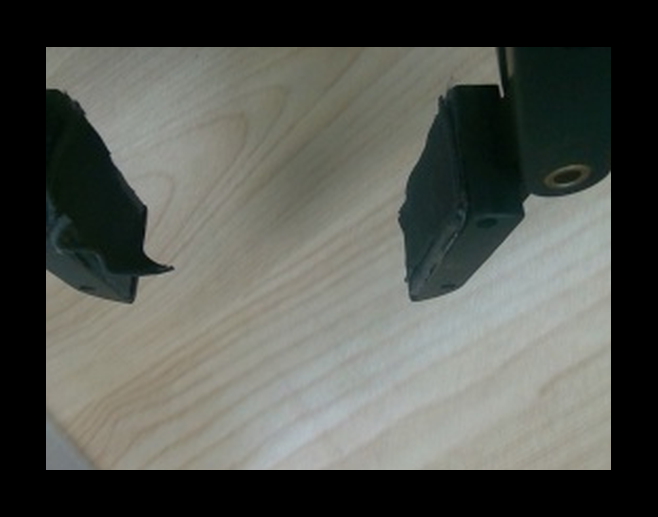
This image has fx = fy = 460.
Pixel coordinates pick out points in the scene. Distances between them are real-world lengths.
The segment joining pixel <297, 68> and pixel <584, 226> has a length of 0.101 m.
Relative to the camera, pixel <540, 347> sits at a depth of 0.153 m.
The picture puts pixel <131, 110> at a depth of 0.136 m.
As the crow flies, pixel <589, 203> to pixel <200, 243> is 0.122 m.
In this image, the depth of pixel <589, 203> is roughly 0.145 m.
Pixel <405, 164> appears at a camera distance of 0.141 m.
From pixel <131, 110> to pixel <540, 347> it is 0.150 m.
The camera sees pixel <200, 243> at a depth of 0.145 m.
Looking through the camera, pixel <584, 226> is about 0.146 m away.
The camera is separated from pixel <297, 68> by 0.135 m.
